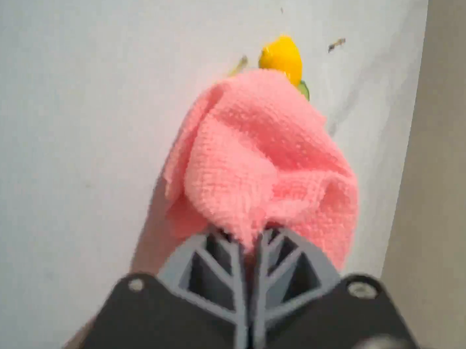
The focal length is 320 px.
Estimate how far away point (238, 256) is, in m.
0.09
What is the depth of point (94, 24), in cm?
8.5
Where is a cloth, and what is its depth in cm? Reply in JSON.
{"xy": [262, 156], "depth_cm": 12.4}
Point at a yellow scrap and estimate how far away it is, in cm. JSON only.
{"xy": [280, 58], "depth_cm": 15.8}
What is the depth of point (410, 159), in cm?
86.5
